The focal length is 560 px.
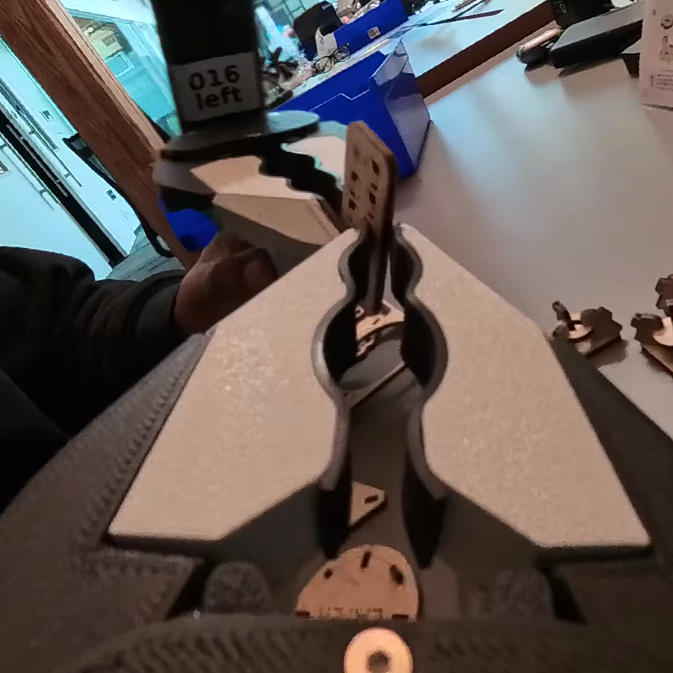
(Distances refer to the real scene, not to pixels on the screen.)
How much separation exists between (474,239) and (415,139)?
0.259 m

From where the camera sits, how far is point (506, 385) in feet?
0.277

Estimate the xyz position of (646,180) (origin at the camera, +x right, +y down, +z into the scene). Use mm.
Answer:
(181, -92, 305)

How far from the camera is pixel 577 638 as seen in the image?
54 mm

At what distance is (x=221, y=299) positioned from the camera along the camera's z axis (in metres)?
0.289

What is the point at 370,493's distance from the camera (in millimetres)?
238

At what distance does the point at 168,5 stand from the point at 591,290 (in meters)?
0.229

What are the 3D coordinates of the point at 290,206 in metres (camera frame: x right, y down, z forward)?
(-0.014, -0.042, 0.175)

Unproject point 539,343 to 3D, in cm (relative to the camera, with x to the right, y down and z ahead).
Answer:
(3.4, 0.1, 9.1)

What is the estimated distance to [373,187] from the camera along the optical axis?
0.138 meters

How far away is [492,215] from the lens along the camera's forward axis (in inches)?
14.95

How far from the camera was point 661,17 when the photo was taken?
339 millimetres

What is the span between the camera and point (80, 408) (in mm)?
411

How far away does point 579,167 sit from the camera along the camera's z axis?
0.364 meters
